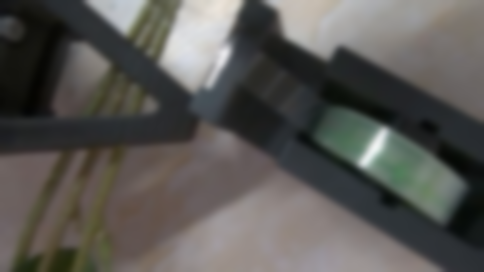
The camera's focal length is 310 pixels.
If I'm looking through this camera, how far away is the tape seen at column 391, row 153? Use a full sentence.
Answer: The tape seen at column 391, row 153 sits about 8.6 cm away.
